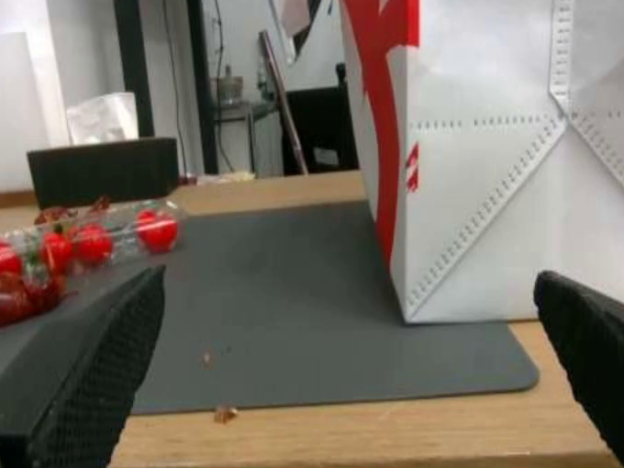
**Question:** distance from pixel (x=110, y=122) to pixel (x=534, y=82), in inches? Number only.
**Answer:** 28.8

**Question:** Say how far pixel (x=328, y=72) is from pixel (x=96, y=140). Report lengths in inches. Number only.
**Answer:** 91.5

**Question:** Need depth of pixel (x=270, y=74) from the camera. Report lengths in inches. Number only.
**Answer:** 113.2

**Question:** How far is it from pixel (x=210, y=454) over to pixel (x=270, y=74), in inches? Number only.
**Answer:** 111.1

